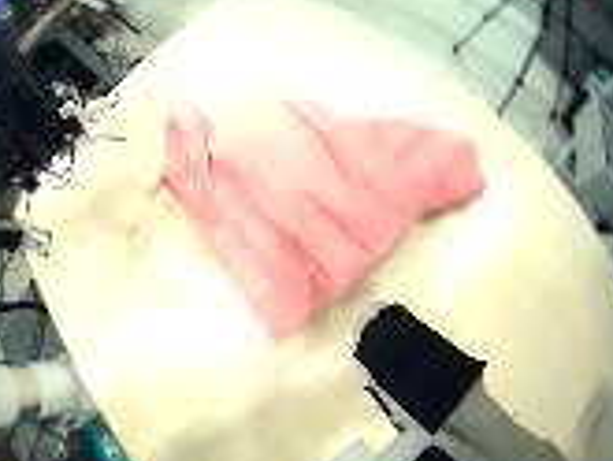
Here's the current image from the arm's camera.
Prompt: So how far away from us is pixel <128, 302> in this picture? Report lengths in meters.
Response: 0.345 m

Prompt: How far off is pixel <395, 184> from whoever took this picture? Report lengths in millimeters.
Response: 298 mm

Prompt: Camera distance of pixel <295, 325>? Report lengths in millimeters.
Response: 298 mm

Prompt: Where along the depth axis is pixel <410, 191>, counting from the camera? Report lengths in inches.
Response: 11.8 in

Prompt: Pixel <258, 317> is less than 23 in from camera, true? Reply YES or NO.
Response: YES

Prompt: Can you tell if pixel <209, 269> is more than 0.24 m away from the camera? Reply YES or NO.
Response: YES

